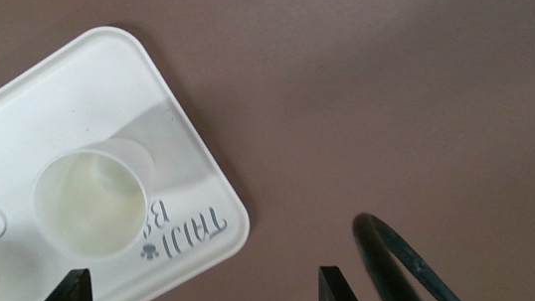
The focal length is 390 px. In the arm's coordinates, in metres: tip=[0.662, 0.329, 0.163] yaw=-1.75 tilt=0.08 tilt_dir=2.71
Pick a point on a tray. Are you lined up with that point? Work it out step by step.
Tray: at (98, 90)
Where the gripper would land: (218, 166)
Error right in the picture ≈ -0.096 m
Error up in the picture ≈ 0.065 m
Picture right, in the arm's axes = (cos(yaw), sin(yaw)) = (cos(-1.75), sin(-1.75)) = (-0.178, -0.984)
Picture up, in the arm's axes = (-sin(yaw), cos(yaw)) = (0.984, -0.178)
Move = error right × picture right + error up × picture up = -0.096 × (-0.178, -0.984) + 0.065 × (0.984, -0.178) = (0.081, 0.083) m
Target = tip + move = (0.662, 0.329) + (0.081, 0.083) = (0.743, 0.412) m
Distance to move = √(0.081² + 0.083²) = 0.116 m
Lined up (within 0.02 m)? 0.116 ≥ 0.02, so no
